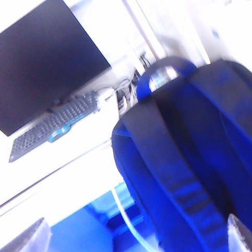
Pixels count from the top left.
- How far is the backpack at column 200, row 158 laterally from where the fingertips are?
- 7.1 centimeters right.
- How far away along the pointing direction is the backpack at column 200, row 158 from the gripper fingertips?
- 26.0 centimeters in the pointing direction.
